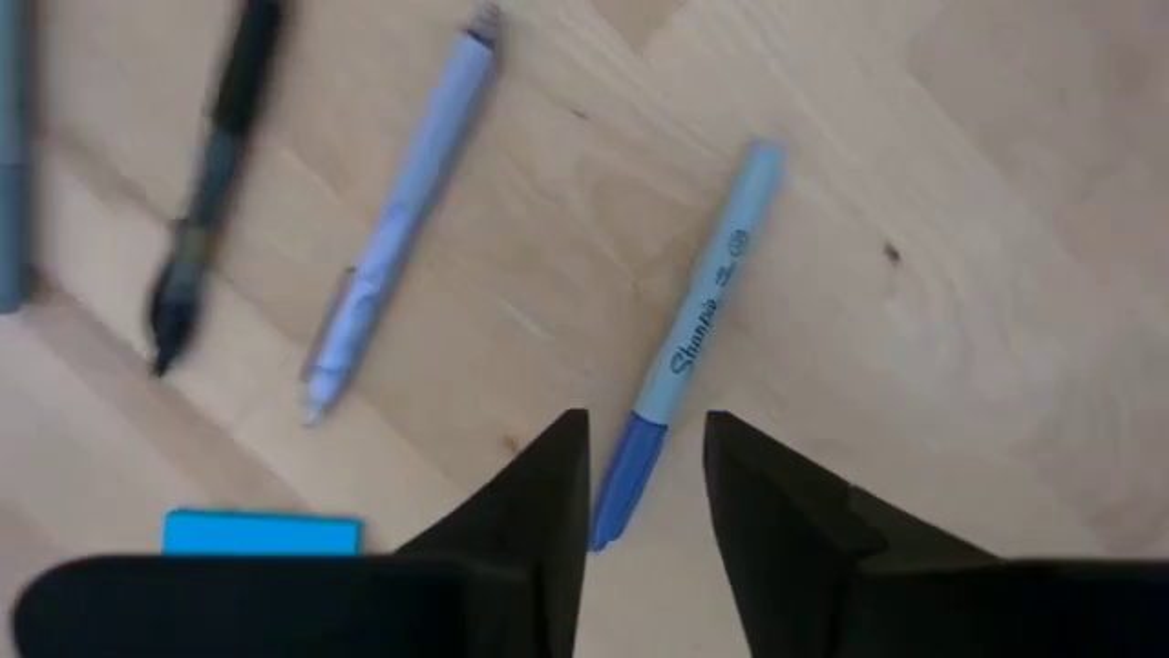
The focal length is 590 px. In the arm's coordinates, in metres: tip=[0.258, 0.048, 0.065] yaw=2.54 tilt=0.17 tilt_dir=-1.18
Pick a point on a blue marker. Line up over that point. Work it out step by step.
Blue marker: pixel (685, 357)
Spot straight below the gripper: (657, 327)
Gap right in the picture ≈ 0.009 m
Gap up in the picture ≈ -0.006 m
Picture right, in the arm's axes = (cos(yaw), sin(yaw)) = (cos(2.54), sin(2.54)) = (-0.824, 0.566)
Picture up, in the arm's axes = (-sin(yaw), cos(yaw)) = (-0.566, -0.824)
Move = gap right × picture right + gap up × picture up = 0.009 × (-0.824, 0.566) + (-0.006) × (-0.566, -0.824) = (-0.004, 0.010) m
Target = tip + move = (0.258, 0.048) + (-0.004, 0.010) = (0.254, 0.058) m
Length of the move = √((-0.004)² + 0.010²) = 0.011 m
Lined up before the move (within 0.02 m)? 0.011 < 0.02, so yes
